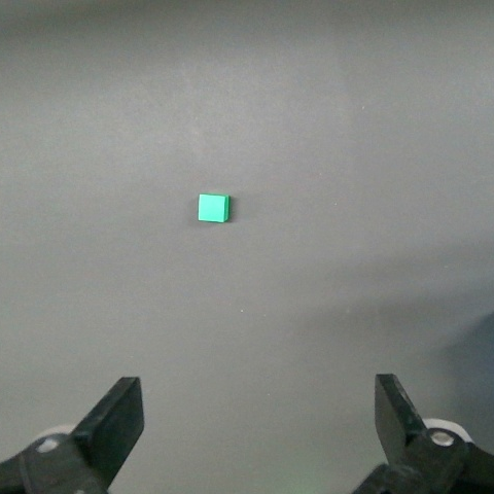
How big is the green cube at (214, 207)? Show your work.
Real size ~ 4.1 cm
Edges: (199, 207), (229, 208)
Size in pixels = sqrt((229 - 199)**2 + (208 - 207)**2) = 30 px
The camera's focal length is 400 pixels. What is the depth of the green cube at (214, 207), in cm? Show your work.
Distance = focal length * real size / size in pixels = 400 * 4.1 / 30 = 54.7 cm
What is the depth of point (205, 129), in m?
0.555
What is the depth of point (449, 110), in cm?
53.8
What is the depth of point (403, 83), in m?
0.534
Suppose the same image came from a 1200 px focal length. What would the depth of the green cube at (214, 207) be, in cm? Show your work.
Distance = focal length * real size / size in pixels = 1200 * 4.1 / 30 = 164.0 cm
